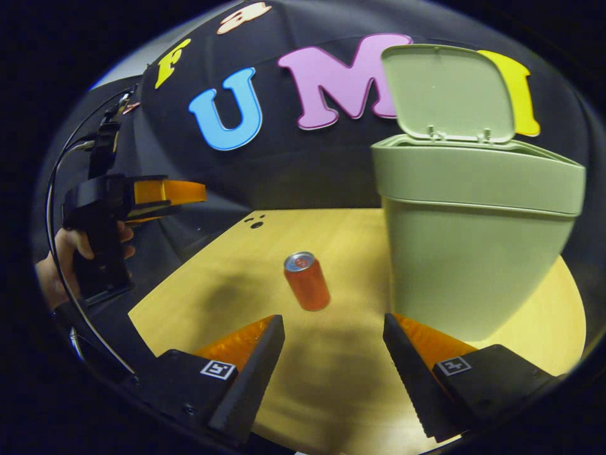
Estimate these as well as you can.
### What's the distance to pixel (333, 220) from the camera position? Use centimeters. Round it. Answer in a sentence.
From the lens, pixel (333, 220) is about 66 cm away.

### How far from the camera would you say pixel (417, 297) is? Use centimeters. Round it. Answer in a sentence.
Pixel (417, 297) lies at roughly 18 cm from the camera.

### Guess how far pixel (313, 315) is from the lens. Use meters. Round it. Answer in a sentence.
In this image, the depth of pixel (313, 315) is roughly 0.34 m.

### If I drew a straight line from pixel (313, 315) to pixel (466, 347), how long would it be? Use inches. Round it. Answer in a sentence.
Between pixel (313, 315) and pixel (466, 347), the distance is 12 in.

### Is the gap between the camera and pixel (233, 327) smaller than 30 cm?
No

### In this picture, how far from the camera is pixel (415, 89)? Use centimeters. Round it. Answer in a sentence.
From where the picture was taken, pixel (415, 89) is about 19 cm away.

